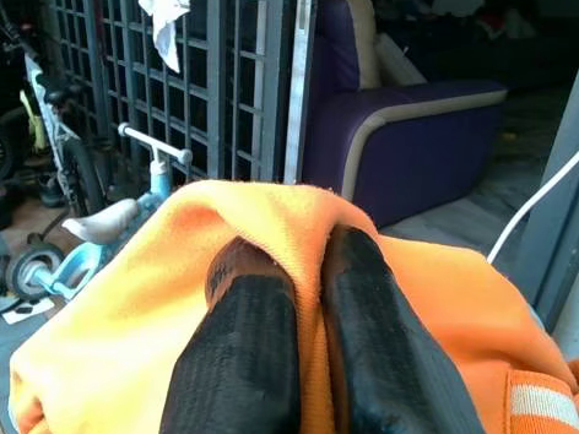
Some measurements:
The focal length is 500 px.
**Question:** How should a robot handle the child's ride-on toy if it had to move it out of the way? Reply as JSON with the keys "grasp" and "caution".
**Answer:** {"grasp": "hold it firmly by the white handlebar or the frame", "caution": "it has wheels, so it may roll or tip while being moved"}

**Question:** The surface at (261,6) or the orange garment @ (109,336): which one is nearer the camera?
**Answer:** orange garment @ (109,336)

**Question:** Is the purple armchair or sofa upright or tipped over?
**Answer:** Upright

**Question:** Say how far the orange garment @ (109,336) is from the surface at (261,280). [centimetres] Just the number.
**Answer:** 6.7

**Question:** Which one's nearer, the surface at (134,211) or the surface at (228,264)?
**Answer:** surface at (228,264)

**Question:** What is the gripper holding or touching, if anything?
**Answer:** An orange piece of fabric

